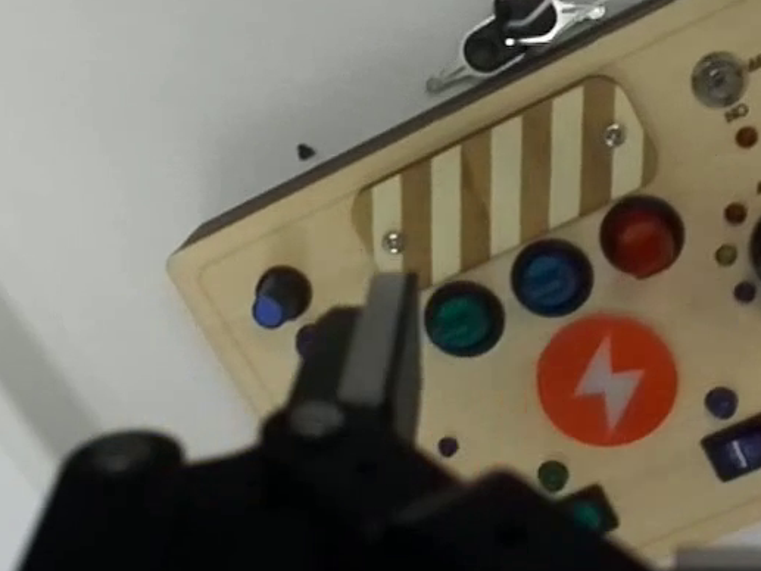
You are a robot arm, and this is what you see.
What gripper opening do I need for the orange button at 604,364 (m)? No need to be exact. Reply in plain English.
It's about 0.04 m across.
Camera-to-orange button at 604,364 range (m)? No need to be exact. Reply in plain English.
Looks like 0.30 m.
